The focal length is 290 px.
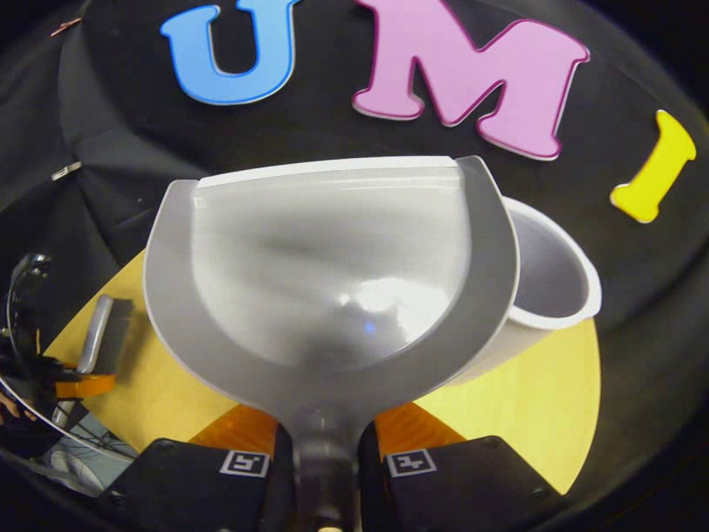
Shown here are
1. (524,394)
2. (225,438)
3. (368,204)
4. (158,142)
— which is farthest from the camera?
(158,142)

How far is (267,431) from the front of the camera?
0.283ft

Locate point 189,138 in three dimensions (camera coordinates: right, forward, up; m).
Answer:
(-0.394, 0.526, 0.358)

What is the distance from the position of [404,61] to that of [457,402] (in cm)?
59.3

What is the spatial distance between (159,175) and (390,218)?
0.742 meters

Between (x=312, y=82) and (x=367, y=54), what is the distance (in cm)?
11.5

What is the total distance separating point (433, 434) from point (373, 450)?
0.024m

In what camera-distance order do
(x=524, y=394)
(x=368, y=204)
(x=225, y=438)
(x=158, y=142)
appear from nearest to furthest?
(x=225, y=438), (x=368, y=204), (x=524, y=394), (x=158, y=142)

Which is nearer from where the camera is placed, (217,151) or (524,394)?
(524,394)

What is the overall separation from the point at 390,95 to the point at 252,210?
37.6cm

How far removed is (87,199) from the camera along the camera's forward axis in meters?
0.532

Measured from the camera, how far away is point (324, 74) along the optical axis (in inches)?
14.29

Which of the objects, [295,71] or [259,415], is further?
[295,71]

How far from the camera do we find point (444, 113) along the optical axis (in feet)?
1.245

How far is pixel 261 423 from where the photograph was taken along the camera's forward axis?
0.303 feet

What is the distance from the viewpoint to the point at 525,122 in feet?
1.105

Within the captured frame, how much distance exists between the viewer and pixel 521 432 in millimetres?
299

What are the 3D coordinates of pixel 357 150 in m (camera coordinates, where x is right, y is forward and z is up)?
(0.010, 0.498, 0.253)

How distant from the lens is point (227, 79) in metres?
0.381

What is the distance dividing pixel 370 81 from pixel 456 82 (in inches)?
5.48

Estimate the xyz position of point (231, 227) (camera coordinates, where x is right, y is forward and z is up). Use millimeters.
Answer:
(-77, 162, 27)

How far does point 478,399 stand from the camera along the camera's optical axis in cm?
35.5
